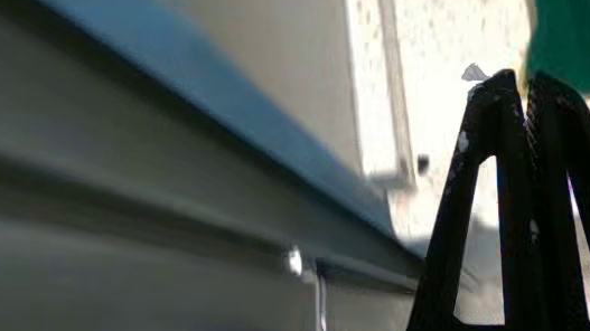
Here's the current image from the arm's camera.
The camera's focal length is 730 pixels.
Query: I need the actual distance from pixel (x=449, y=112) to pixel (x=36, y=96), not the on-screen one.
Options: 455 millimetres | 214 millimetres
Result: 214 millimetres
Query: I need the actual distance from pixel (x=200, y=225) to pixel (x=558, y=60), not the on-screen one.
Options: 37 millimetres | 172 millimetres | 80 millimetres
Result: 172 millimetres
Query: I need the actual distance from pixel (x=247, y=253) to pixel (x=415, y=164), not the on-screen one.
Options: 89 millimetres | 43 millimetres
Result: 89 millimetres
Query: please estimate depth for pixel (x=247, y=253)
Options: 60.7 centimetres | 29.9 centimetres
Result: 29.9 centimetres
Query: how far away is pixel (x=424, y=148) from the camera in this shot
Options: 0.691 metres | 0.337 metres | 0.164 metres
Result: 0.337 metres
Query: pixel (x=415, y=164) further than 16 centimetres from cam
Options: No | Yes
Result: Yes
